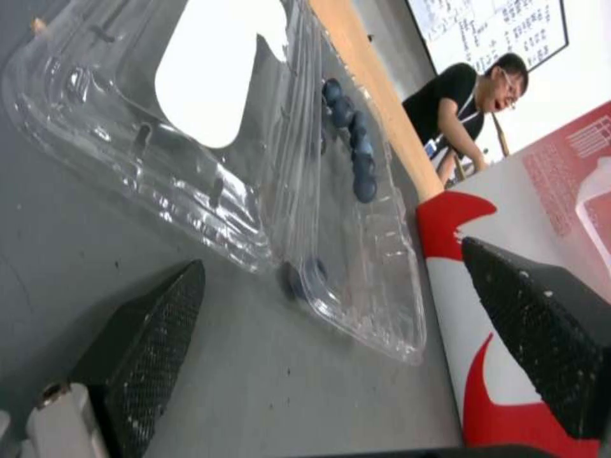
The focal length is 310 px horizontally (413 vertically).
**The spot at pixel 340,380 is further than the spot at pixel 199,404 by how much, in millimeters?**
The gap is 70 millimetres.

**Quick check: how far is the lid at 190,95 from the spot at pixel 199,404, in millimeters?**
Around 85 millimetres.

**The spot at pixel 568,35 or the lid at 190,95: which one is nearer the camera?**
The lid at 190,95, it seems.

**Is the spot at pixel 425,55 farther from the camera than the spot at pixel 47,100, or is it the other way around?**
The spot at pixel 425,55 sits farther back.

